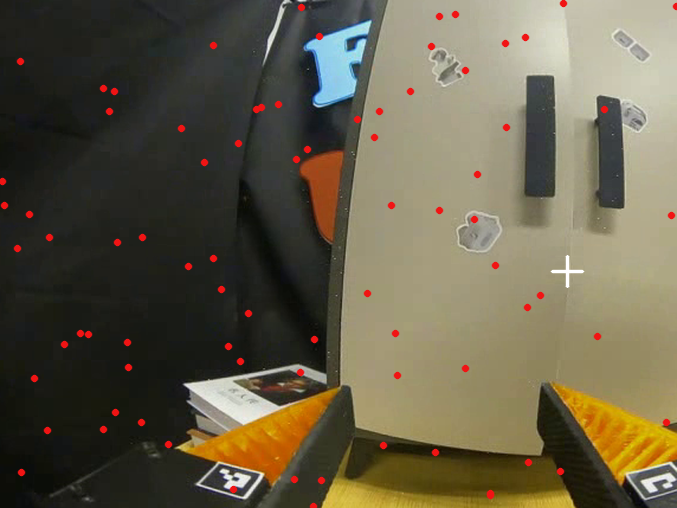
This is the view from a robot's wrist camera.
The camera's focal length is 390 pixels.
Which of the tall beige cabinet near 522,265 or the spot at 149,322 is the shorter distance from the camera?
the tall beige cabinet near 522,265
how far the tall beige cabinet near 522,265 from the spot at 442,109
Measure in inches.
around 8.3 in
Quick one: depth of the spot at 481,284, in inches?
around 13.8 in
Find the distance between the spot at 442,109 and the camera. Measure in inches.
around 14.7 in
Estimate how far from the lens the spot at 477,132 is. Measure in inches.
around 13.9 in
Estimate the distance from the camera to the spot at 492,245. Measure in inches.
around 13.6 in
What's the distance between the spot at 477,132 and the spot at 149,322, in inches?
around 30.5 in
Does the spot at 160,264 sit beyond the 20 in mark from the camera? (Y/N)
Y
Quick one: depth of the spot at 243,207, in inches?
around 39.6 in
